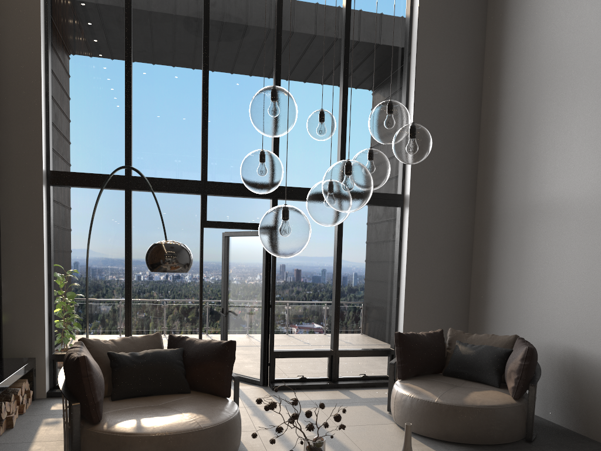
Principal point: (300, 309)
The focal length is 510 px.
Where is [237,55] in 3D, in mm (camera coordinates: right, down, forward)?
(-753, -3028, 6135)

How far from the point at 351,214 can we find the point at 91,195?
316 cm

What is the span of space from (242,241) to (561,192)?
148 inches

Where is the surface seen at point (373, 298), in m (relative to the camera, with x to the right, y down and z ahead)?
(0.97, -0.14, 6.85)

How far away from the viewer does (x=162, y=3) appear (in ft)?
19.3

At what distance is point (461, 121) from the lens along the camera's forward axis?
6.63 m

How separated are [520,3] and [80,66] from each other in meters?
5.08

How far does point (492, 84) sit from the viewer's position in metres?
6.45

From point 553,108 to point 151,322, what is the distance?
506 centimetres

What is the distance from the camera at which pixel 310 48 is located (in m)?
6.34

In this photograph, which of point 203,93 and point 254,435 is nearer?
point 254,435

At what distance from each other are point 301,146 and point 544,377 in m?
3.92

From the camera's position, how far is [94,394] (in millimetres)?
3676

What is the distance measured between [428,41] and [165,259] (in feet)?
16.2

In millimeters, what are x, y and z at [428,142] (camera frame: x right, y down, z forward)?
(592, -767, 2372)

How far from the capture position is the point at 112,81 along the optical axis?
5.83m

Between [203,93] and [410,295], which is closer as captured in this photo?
[203,93]

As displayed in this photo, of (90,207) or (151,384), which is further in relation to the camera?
(90,207)

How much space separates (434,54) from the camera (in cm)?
645

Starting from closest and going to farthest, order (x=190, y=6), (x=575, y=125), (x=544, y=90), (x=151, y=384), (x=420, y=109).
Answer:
(x=151, y=384)
(x=575, y=125)
(x=544, y=90)
(x=190, y=6)
(x=420, y=109)

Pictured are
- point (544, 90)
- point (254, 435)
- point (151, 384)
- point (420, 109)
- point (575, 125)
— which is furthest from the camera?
point (420, 109)

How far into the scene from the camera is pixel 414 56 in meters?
6.46

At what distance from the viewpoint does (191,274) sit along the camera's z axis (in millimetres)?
6244
